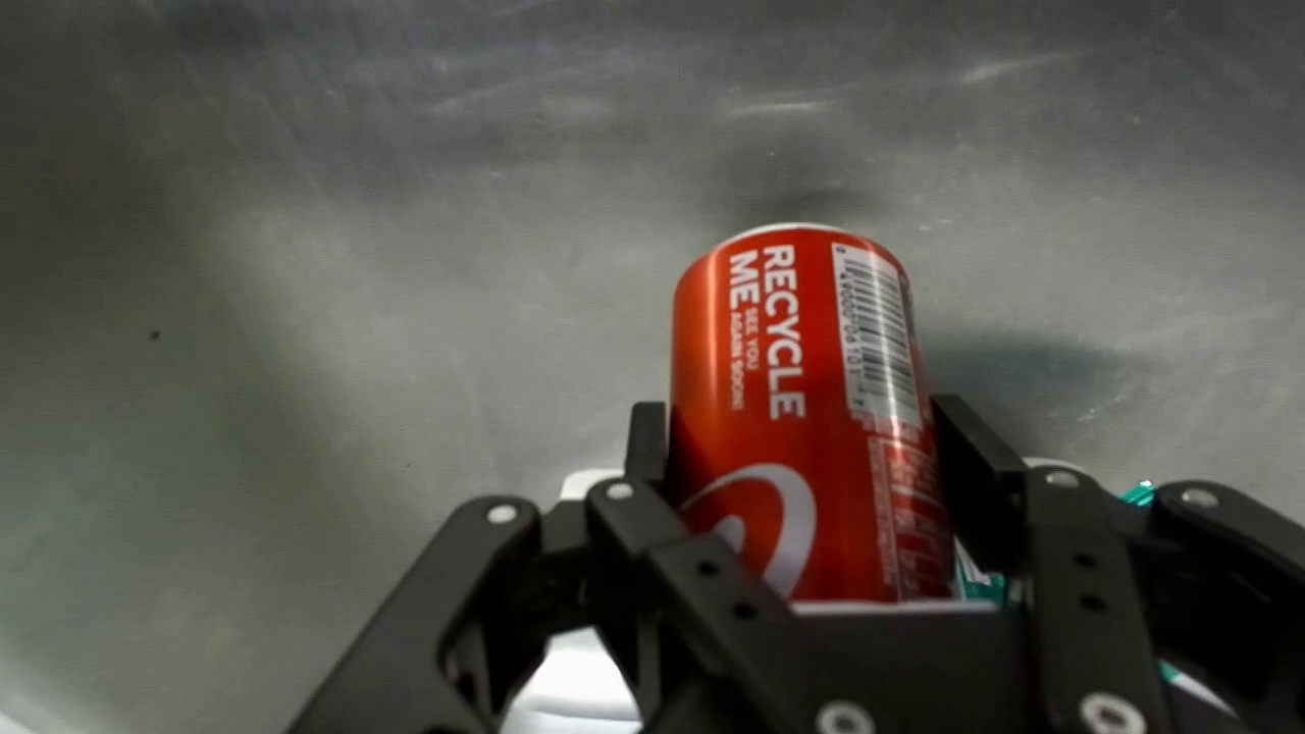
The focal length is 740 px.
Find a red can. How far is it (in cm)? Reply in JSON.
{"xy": [803, 457], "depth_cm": 13.2}
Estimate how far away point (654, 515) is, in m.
0.11
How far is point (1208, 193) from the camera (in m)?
0.18
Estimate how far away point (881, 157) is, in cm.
18.0
